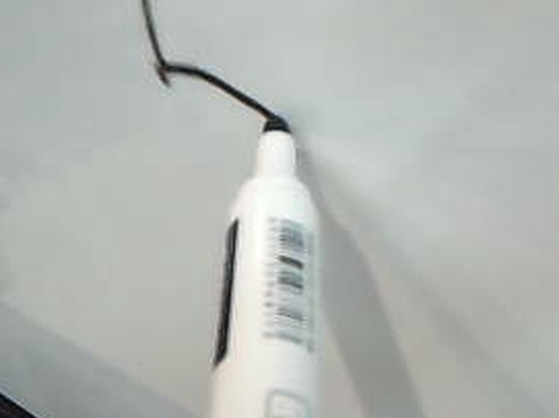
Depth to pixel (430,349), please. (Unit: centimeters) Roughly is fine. Around 18cm.
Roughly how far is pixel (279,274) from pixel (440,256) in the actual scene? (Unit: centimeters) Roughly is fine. The distance is about 4cm.
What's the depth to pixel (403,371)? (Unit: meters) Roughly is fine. The camera is 0.19m from pixel (403,371).
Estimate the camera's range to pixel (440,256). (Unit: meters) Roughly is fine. 0.17m or so.
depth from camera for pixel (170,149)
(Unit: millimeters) Somewhere near 213mm.
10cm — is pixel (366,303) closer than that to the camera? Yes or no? no
